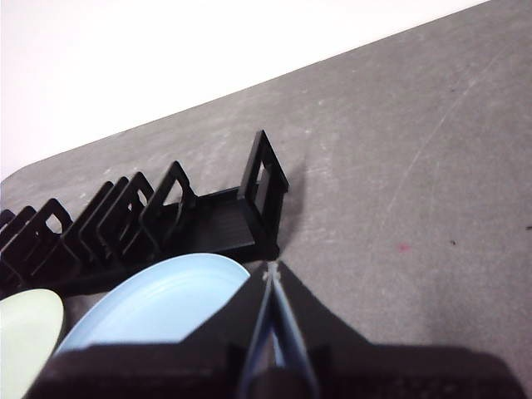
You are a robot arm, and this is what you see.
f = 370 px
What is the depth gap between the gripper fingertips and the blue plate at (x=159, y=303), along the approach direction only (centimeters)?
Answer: 15.8 cm.
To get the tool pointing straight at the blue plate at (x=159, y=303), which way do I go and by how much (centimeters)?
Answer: 9.9 cm to the left, 13.3 cm down.
